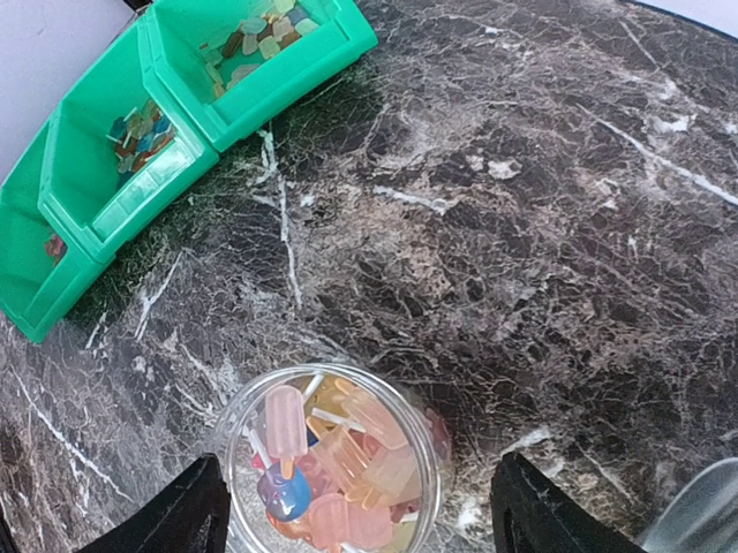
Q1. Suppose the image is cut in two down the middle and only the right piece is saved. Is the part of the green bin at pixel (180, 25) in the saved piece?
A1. no

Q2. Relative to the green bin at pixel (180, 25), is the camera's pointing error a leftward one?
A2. no

